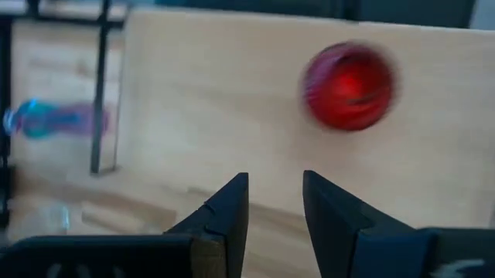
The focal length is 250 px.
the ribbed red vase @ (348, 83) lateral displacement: right by 5 centimeters
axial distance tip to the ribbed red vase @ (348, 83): 6 centimeters
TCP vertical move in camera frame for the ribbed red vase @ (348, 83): up
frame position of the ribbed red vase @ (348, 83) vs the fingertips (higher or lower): higher
